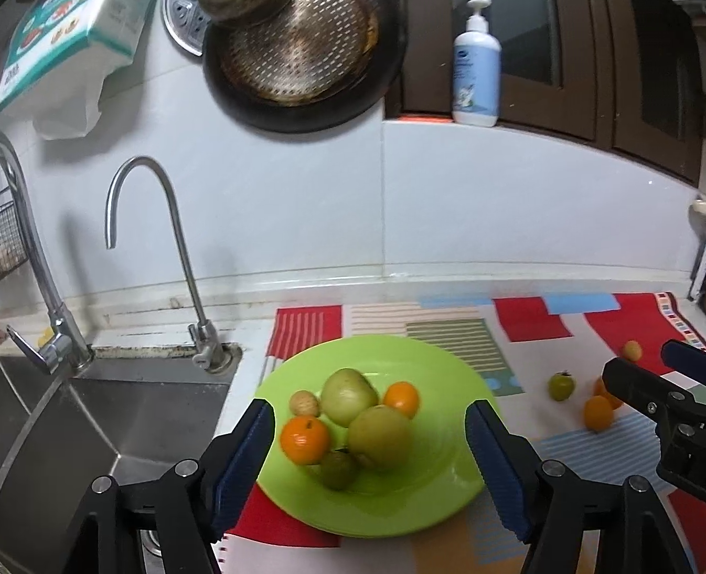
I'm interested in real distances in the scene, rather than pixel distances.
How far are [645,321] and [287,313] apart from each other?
0.572m

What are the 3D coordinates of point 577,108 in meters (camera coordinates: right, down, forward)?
(0.359, -0.310, 0.376)

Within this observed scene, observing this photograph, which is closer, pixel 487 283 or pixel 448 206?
pixel 448 206

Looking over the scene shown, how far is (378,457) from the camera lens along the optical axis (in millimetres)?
202

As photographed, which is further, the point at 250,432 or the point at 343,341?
the point at 343,341

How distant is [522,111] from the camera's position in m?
0.390

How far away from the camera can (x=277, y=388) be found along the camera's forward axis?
0.961ft

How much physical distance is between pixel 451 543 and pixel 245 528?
0.481 feet

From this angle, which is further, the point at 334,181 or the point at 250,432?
the point at 334,181

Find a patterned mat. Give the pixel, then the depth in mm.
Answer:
[531, 326], 384 mm

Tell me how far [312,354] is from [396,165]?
0.243 meters

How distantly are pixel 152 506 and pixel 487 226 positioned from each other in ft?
1.457

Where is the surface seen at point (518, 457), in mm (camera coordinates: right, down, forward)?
(46, 47, 72)

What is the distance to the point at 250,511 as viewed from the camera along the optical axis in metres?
0.185

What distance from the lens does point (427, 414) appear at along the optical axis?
10.62 inches

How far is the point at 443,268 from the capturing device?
436 millimetres

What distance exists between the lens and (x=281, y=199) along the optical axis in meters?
0.388

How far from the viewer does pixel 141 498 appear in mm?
59
